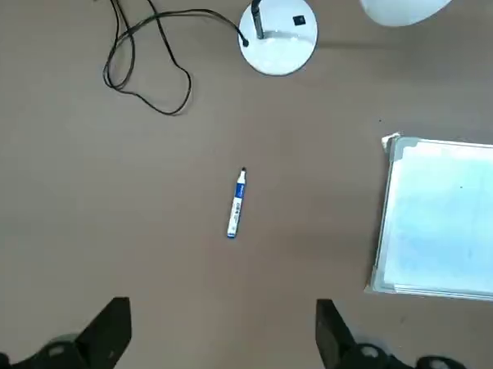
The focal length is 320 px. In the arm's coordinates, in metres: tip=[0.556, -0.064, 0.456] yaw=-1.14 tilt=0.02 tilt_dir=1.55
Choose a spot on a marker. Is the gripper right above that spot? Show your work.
Marker: at (241, 182)
Spot straight below the gripper: (246, 199)
Gap right in the image ≈ -0.007 m
Gap up in the image ≈ 0.034 m
Image right, in the arm's axes = (cos(yaw), sin(yaw)) = (cos(-1.14), sin(-1.14)) = (0.418, -0.909)
Image up, in the arm's axes = (-sin(yaw), cos(yaw)) = (0.909, 0.418)
Move = gap right · image right + gap up · image up = -0.007 · (0.418, -0.909) + 0.034 · (0.909, 0.418) = (0.028, 0.021) m
Target = tip + move = (0.556, -0.064) + (0.028, 0.021) = (0.584, -0.043) m
Distance to move = √(0.028² + 0.021²) = 0.035 m
Lined up (within 0.02 m)? 0.035 ≥ 0.02, so no
